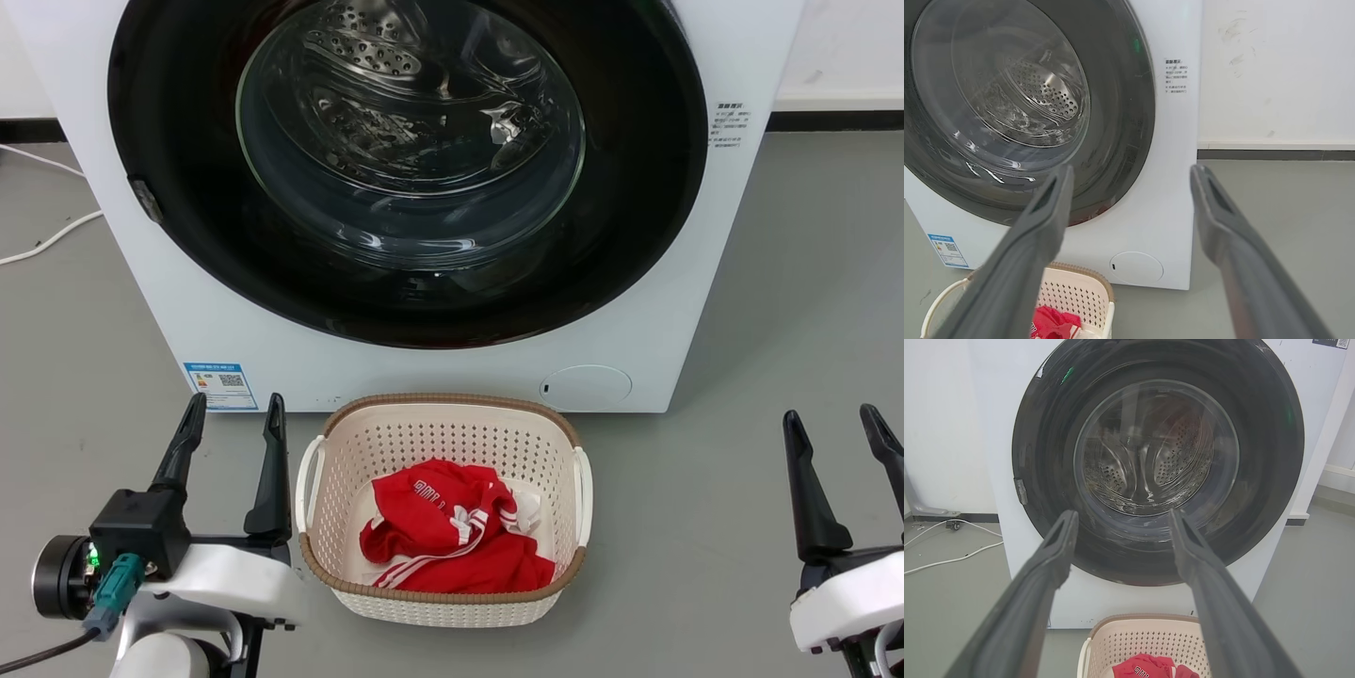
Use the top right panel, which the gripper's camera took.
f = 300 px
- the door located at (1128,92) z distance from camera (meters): 0.382
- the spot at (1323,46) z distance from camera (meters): 0.879
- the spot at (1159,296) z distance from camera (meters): 0.687
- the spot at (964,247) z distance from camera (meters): 0.696
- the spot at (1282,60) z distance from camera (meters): 0.918
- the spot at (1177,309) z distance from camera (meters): 0.661
